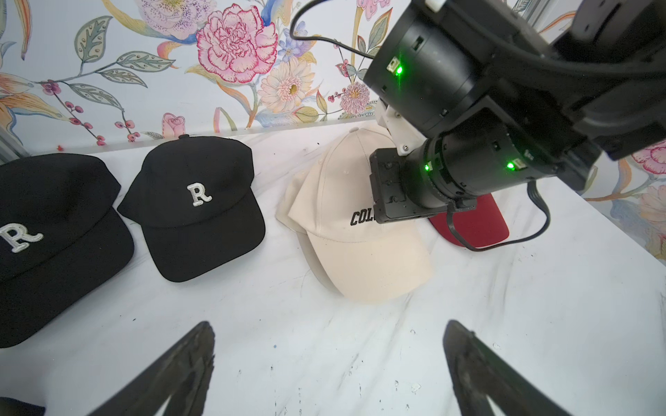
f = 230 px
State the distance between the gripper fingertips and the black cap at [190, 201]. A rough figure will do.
33 cm
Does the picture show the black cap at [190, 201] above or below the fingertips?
above
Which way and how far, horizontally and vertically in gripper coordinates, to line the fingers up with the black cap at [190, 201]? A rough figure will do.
left by 21 cm, down by 7 cm
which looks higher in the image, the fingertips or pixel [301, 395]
the fingertips
